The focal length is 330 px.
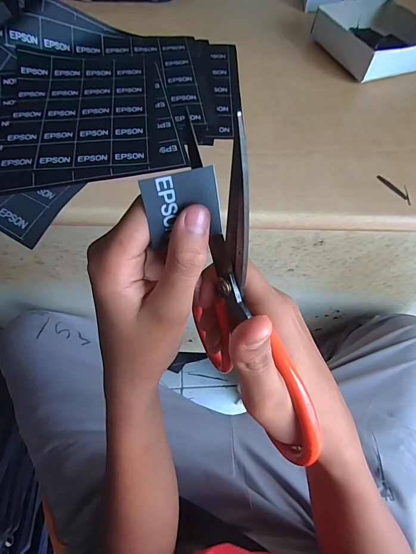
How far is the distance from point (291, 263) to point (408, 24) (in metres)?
0.398

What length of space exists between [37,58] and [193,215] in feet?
1.395

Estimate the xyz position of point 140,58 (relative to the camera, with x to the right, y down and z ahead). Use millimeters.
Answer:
(-93, -304, 460)

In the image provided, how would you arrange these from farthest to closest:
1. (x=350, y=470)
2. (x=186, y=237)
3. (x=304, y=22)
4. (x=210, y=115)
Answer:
(x=304, y=22)
(x=210, y=115)
(x=350, y=470)
(x=186, y=237)

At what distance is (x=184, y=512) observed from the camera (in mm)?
370

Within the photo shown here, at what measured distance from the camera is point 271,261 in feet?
1.484

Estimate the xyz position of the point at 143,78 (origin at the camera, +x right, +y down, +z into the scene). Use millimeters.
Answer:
(-84, -261, 436)

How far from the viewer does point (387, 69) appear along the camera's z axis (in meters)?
0.442

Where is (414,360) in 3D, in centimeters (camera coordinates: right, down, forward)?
(29.6, 12.0, 47.6)

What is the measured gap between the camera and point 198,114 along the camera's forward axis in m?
0.406

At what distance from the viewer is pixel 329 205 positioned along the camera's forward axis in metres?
0.344

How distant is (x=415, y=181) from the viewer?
0.360 meters

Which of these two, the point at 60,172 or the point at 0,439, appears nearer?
the point at 60,172

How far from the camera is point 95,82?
42.9cm

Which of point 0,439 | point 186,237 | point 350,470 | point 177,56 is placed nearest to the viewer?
point 186,237

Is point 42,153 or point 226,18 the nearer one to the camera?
point 42,153

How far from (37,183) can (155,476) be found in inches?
11.93

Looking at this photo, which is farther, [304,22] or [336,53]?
[304,22]

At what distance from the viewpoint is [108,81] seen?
16.98 inches

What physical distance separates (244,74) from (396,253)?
31.3 cm

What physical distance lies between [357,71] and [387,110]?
6.7cm

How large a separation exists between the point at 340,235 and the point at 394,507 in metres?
0.317

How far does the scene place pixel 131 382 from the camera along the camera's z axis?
0.207 metres
